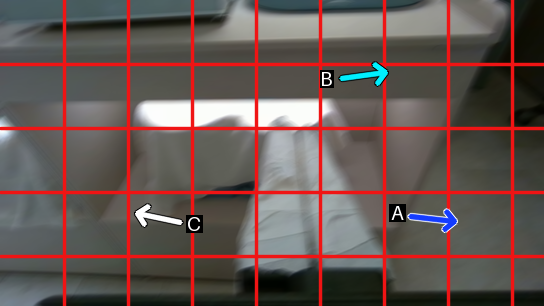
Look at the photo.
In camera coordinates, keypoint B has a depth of 42.6 cm.
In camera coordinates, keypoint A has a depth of 120.2 cm.
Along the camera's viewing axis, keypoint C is 79.3 cm out.
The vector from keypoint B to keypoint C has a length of 73.9 cm.
